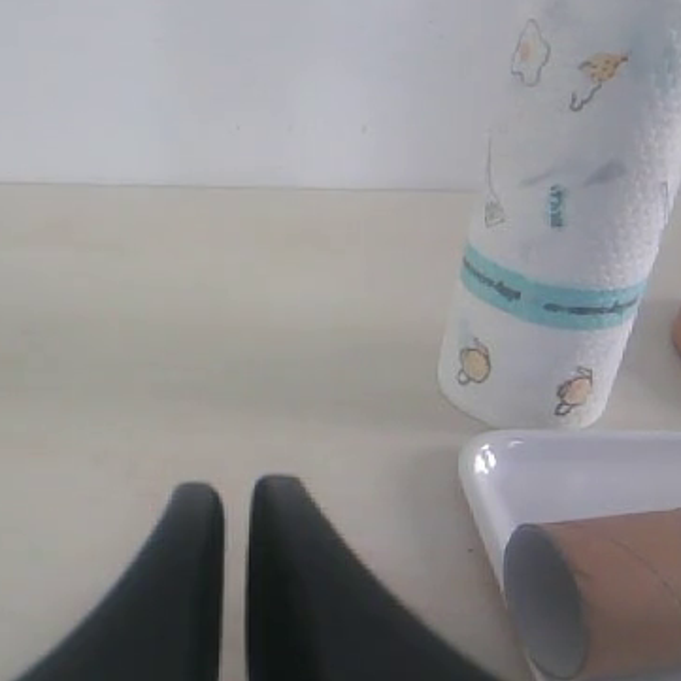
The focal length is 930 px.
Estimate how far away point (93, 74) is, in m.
0.63
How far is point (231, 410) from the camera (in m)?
0.44
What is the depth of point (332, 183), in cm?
67.9
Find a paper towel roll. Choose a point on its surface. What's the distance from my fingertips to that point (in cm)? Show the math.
Where the fingertips would meet: at (249, 588), depth ≈ 12.0 cm
Paper towel roll: at (581, 176), depth ≈ 37.4 cm
Forward = object depth - fingertip depth = 37.4 - 12.0 = 25.4 cm
Right of the fingertips ≈ 13.7 cm
Down from the fingertips ≈ -9.8 cm
Distance = sqrt(forward^2 + right^2 + down^2) = sqrt(25.4^2 + 13.7^2 + (-9.8)^2) = 30.5 cm
